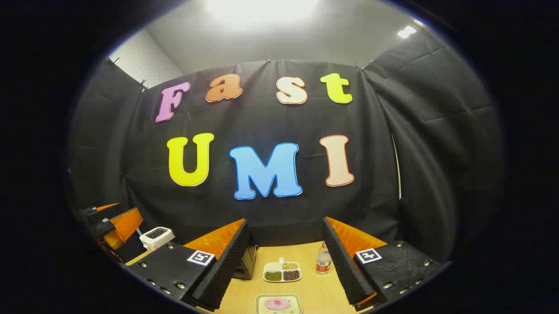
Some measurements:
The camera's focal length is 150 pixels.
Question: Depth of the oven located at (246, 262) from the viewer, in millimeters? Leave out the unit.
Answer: 379

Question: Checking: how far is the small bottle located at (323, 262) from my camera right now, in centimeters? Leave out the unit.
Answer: 35.8

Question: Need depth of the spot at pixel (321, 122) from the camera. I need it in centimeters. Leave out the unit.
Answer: 66.4

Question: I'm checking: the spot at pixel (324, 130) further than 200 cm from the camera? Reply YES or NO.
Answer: NO

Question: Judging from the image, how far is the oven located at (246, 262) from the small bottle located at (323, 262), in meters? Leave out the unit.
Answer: 0.272

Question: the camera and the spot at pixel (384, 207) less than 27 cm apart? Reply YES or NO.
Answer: NO

